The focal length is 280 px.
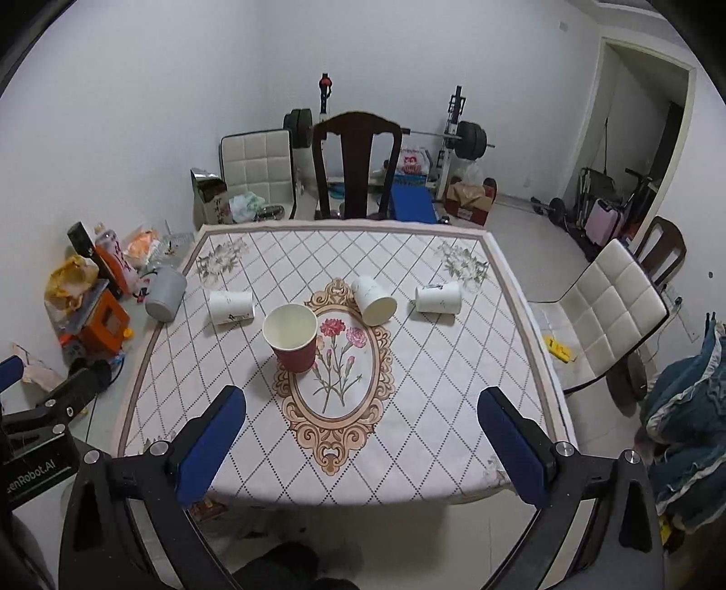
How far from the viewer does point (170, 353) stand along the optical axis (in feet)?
1.639

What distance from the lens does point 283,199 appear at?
1451 mm

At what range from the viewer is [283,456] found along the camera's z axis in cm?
39.8

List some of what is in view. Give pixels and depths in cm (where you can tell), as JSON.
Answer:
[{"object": "dark chair", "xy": [356, 164], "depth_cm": 124.6}, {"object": "white chair", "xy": [608, 313]}, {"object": "red paper cup", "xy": [293, 338], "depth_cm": 44.5}, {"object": "patterned cloth", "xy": [261, 446], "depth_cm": 40.5}]

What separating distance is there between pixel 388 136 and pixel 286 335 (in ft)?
7.168

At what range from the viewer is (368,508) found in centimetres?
35.7

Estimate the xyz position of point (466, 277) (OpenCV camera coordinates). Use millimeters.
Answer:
(273, -81, 682)

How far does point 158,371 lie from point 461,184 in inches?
92.37

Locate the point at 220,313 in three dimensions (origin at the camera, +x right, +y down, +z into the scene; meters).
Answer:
(-0.283, 0.011, 0.516)

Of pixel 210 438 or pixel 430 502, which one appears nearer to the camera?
pixel 210 438

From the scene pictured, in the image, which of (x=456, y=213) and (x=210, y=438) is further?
(x=456, y=213)

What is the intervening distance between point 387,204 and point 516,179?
190.0 cm

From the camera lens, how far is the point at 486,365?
0.523 m

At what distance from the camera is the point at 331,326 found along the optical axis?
56.8cm

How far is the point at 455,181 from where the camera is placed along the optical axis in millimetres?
2115

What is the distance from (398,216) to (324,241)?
1.157 m

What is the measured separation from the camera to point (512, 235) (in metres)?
2.175

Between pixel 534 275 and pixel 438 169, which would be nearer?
pixel 534 275
